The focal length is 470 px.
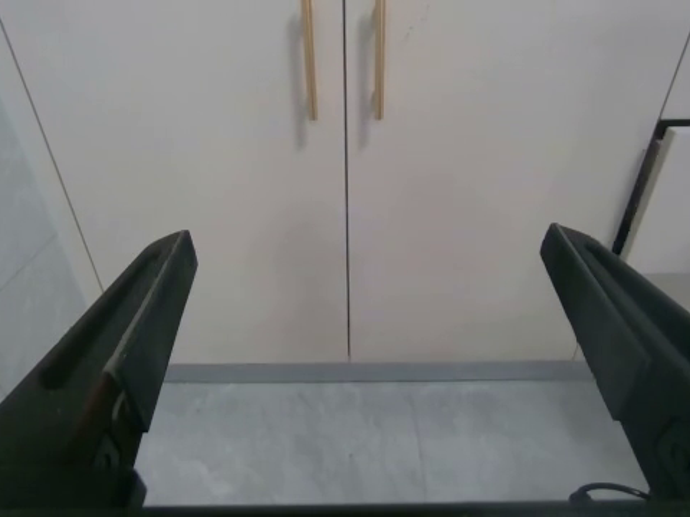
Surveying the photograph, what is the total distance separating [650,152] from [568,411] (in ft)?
1.697

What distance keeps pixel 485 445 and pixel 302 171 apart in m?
0.605

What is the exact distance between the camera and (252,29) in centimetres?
52.9

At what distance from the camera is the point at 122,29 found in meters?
0.524

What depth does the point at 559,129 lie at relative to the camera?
61.2 cm

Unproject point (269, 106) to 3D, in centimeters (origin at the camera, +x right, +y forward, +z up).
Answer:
(-9.6, 58.3, 18.9)

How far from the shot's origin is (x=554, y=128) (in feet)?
2.004

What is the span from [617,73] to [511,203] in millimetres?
202

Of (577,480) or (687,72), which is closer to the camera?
(687,72)

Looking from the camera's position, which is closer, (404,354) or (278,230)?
(278,230)

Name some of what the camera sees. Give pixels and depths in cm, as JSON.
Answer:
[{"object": "grey floor", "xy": [367, 438], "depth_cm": 86.7}, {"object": "double cabinet doors", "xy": [345, 173], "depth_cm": 63.8}]

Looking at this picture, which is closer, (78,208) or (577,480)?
(78,208)

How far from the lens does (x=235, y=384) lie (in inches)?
37.04

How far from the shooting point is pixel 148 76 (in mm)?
554

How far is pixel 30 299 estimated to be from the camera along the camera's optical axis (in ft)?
2.004

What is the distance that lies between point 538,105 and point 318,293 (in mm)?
419

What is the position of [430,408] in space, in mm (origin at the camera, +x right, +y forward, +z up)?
(165, 908, -296)

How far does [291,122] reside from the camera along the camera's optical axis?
0.594m
